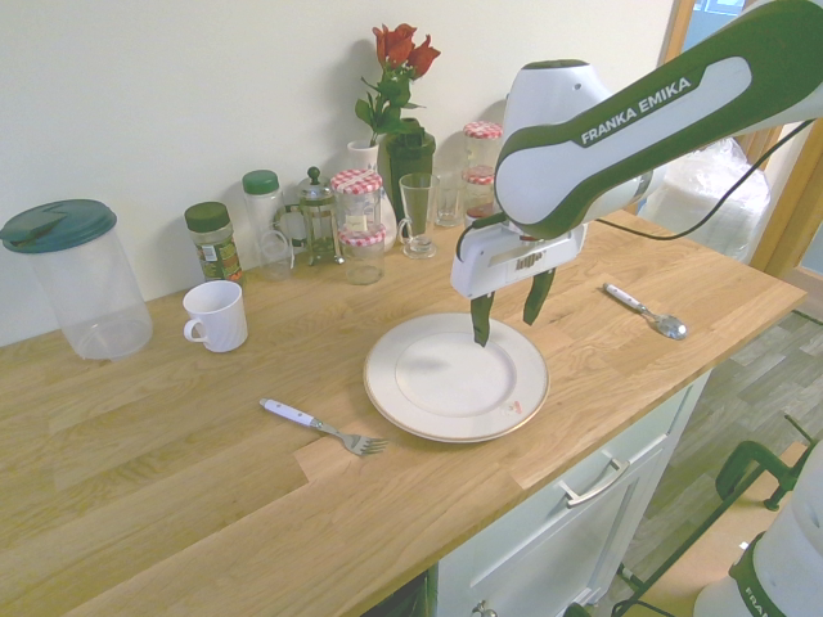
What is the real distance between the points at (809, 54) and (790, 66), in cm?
0.9
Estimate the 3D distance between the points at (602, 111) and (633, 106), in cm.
2.4
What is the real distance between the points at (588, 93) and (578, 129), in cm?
11.9
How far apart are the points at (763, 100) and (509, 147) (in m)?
0.188
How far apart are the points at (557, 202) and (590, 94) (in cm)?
13.9
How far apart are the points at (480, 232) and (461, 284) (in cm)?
6.5
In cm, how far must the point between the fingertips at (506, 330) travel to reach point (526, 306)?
4.7
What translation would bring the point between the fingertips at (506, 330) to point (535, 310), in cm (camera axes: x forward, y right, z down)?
-0.6, 4.0, -2.9
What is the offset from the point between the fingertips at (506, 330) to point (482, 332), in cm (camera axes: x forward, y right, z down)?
-4.1, -3.9, 0.0
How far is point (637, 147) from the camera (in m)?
0.360
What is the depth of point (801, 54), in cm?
28.4
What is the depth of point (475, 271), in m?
0.581
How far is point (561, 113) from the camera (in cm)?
49.5
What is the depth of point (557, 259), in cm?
65.6
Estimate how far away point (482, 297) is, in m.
0.627
